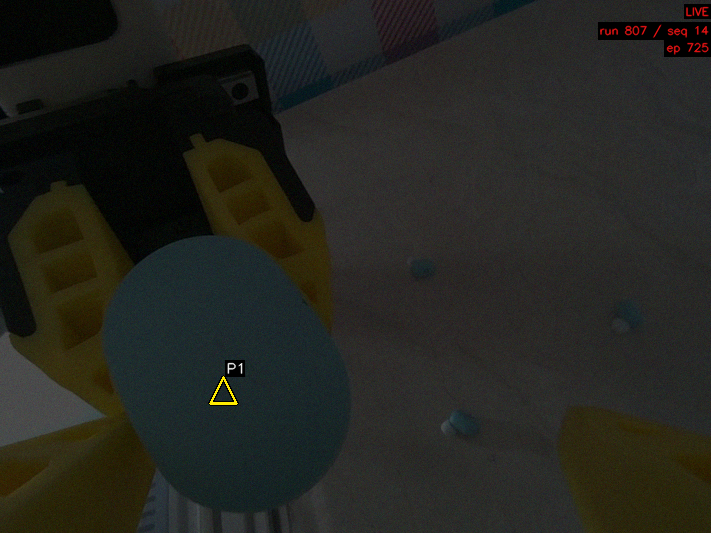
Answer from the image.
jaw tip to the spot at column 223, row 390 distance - 3 centimeters.
